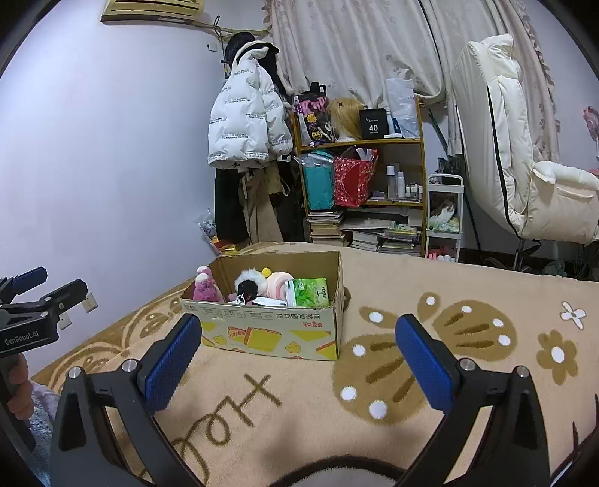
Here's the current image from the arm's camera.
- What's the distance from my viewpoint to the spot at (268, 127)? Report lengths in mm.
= 1051
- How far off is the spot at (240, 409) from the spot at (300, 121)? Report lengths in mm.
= 1274
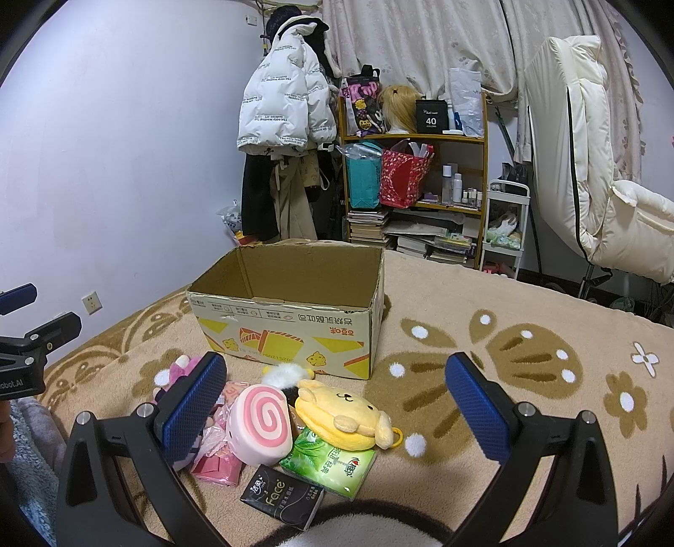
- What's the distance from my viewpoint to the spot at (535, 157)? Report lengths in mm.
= 740
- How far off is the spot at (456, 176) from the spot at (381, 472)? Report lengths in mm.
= 1227
